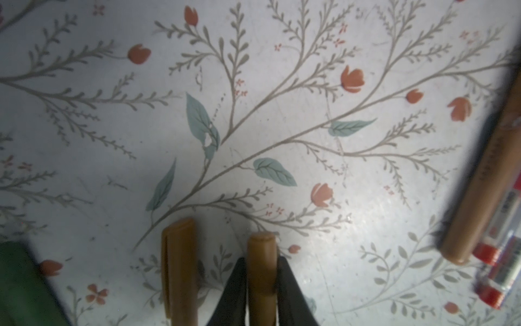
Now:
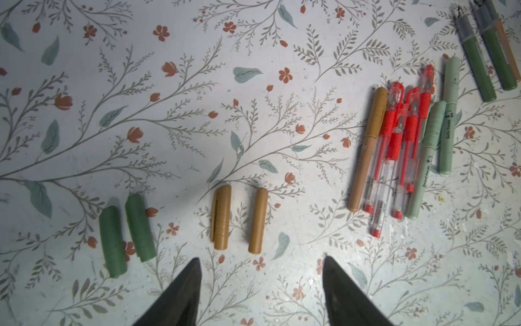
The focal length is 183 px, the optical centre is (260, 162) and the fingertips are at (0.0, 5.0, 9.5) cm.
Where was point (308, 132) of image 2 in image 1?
[370, 89]
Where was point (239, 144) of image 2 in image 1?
[208, 125]
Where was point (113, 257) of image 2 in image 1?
out of view
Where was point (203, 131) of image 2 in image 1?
[123, 97]
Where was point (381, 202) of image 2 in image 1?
[518, 241]
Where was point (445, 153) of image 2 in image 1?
out of view
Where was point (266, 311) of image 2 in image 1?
out of view
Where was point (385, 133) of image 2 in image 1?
out of view
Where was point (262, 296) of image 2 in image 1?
out of view
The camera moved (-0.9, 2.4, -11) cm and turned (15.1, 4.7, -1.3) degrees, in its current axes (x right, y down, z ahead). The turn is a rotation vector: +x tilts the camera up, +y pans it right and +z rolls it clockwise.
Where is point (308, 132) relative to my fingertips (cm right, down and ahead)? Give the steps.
Same point in image 1: (370, 89)
Lens distortion: small
Corrected for the turn = (370, 89) rotated by (-15.1, -4.7, 1.3) degrees = (345, 145)
Shift in x = 345 − 308 = 37 px
Pixels from centre = 345 − 260 = 85 px
Depth = (focal length × move right − pixels from centre × move ahead) ÷ shift = (183 × (-0.9) − 85 × (-11)) ÷ 37 = (-164.7 − (-935)) ÷ 37 = 770.3 ÷ 37 = 20.8 cm
Right of the camera ≈ 5.5 cm
Down from the camera ≈ -3.2 cm
From the fingertips = (right, down, depth) − fingertips = (5.5, -3.2, 20.8) − (0.0, 5.0, 9.5) = (5.5, -8.2, 11.3) cm
Between the fingers? no
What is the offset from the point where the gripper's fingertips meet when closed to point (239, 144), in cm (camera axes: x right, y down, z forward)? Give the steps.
Same point in image 1: (208, 125)
Lens distortion: small
Corrected for the turn = (208, 125) rotated by (-15.1, -4.7, 1.3) degrees = (193, 172)
Shift in x = 193 − 239 = -46 px
Pixels from centre = 193 − 260 = -67 px
Depth = (focal length × move right − pixels from centre × move ahead) ÷ shift = (183 × (-0.9) − (-67) × (-11)) ÷ (-46) = (-164.7 − 737) ÷ (-46) = -901.7 ÷ (-46) = 19.6 cm
Right of the camera = (x − centre x) × depth ÷ focal length = (239 − 260) × 19.6 ÷ 183 = -2.2 cm
Down from the camera = (y − centre y) × depth ÷ focal length = (144 − 162) × 19.6 ÷ 183 = -1.9 cm
From the fingertips = (right, down, depth) − fingertips = (-2.2, -1.9, 19.6) − (0.0, 5.0, 9.5) = (-2.2, -6.9, 10.1) cm
Between the fingers? no
